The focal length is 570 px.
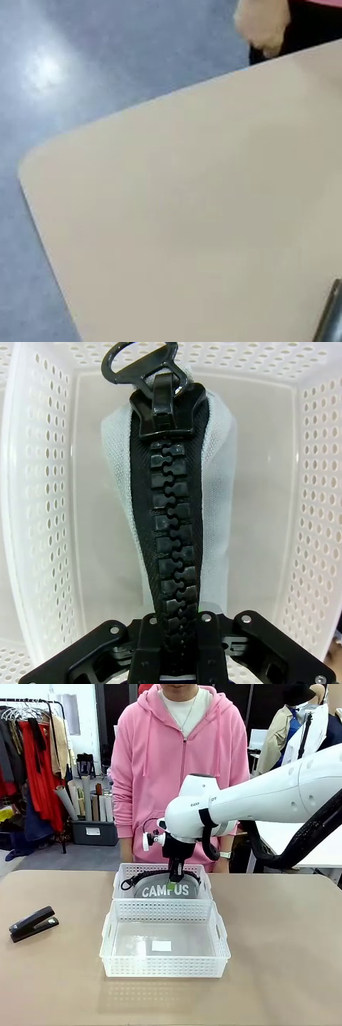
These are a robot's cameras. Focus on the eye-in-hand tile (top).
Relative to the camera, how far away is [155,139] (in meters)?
0.638

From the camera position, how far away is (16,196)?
5.408ft

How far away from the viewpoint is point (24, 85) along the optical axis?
6.130 ft

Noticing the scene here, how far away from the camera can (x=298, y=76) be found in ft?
2.240

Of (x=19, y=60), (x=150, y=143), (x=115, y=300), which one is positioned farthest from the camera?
(x=19, y=60)

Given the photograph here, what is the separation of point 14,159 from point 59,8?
66.1cm

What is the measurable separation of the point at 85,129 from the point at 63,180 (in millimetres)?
67

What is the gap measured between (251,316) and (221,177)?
155mm

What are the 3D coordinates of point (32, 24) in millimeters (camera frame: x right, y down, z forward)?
(-520, -533, 2022)

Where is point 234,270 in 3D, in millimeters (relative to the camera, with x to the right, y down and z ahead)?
(61, 98, 557)

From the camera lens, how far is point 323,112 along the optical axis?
0.654 meters

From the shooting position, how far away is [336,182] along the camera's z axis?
1.987ft

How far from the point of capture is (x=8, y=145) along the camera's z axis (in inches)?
68.76

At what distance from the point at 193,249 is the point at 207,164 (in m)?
0.100

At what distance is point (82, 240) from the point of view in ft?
1.897

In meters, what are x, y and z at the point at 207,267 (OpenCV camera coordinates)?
(0.035, 0.094, 0.560)

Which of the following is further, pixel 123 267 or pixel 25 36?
pixel 25 36

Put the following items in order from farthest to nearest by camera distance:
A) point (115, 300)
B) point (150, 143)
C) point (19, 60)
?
point (19, 60)
point (150, 143)
point (115, 300)

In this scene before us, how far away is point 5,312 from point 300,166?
110.2cm

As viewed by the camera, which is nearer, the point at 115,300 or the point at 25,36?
the point at 115,300

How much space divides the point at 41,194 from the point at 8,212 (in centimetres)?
107.3

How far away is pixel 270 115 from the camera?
0.652 m
